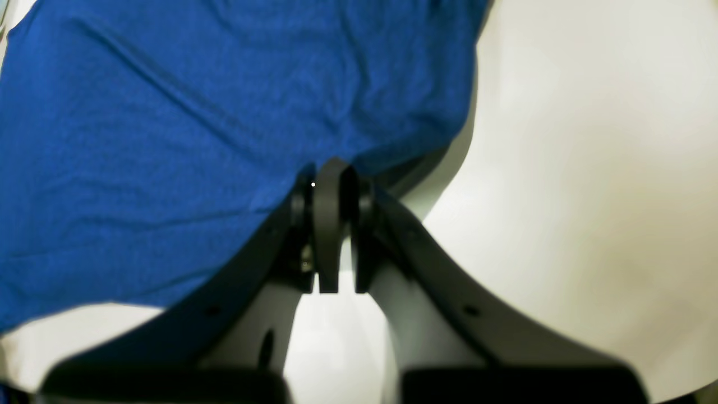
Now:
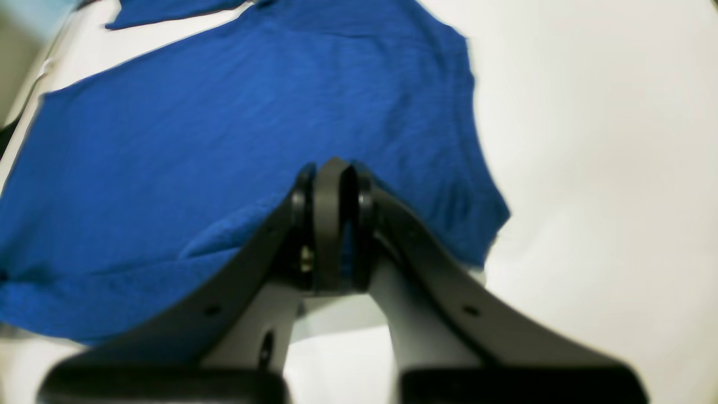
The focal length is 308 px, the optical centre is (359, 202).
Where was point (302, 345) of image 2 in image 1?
hidden
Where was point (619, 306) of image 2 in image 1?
[641, 66]
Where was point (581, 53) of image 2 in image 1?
out of view
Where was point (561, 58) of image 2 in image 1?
out of view
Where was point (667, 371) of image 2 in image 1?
[701, 124]
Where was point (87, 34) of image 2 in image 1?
out of view
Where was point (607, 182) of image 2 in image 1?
out of view
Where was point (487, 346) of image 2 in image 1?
on the gripper
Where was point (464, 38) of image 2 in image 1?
out of view
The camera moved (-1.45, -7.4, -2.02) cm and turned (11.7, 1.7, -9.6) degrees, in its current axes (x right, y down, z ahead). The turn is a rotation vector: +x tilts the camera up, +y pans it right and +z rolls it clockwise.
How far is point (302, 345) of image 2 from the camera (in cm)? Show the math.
Match in image 1: hidden, so can't triangulate
Depth by eye ~ 22.6 cm
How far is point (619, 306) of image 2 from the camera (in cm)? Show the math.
Match in image 1: (641, 66)
Lens distortion: small
With the camera's turn undone = (641, 66) rotated by (-11.7, -1.7, 9.6) degrees = (624, 181)
Shift in y = 181 - 306 = -125 px
Pixels from centre = 181 - 202 = -21 px
Depth = (focal length * move down - pixels from centre * move ahead) / shift = (308 * (-7.4) - (-21) * (-2.02)) / (-125) = (-2279.2 - 42.42) / (-125) = -2321.62 / (-125) = 18.6 cm
